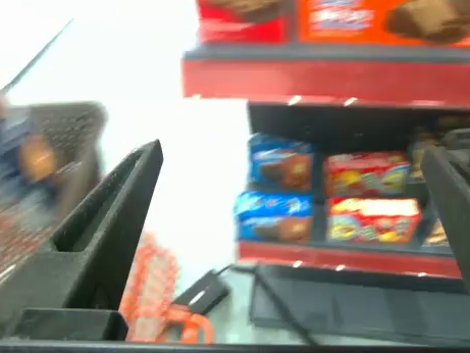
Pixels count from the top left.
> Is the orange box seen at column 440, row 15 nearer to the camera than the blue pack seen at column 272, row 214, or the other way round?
the orange box
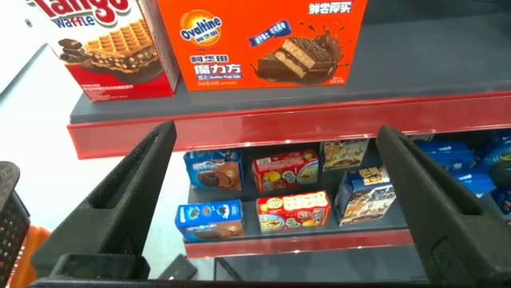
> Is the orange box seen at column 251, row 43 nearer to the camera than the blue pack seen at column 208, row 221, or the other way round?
the orange box
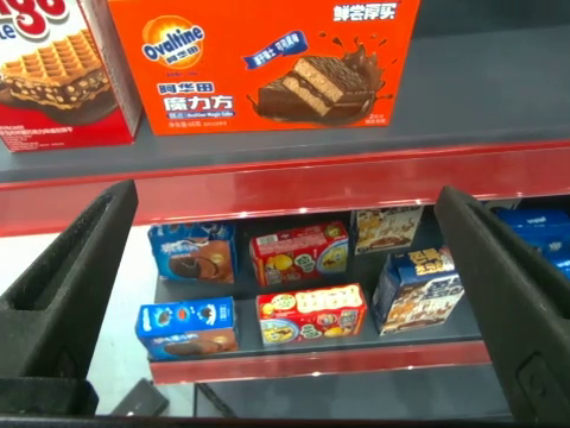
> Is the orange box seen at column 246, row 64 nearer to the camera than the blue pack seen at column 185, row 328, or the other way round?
the orange box
